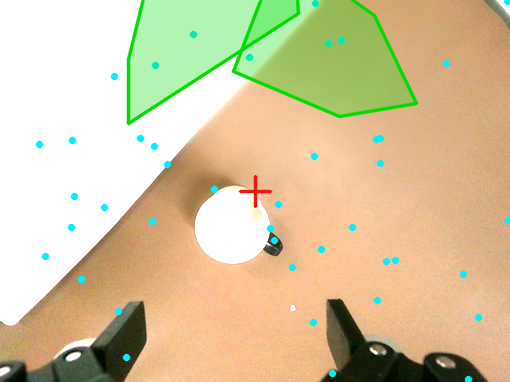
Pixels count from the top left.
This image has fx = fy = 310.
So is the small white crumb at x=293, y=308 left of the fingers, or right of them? Right.
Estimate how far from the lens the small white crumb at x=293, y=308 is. ~19.9 inches.
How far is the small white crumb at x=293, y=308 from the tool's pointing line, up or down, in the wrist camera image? Down 6.7 inches.
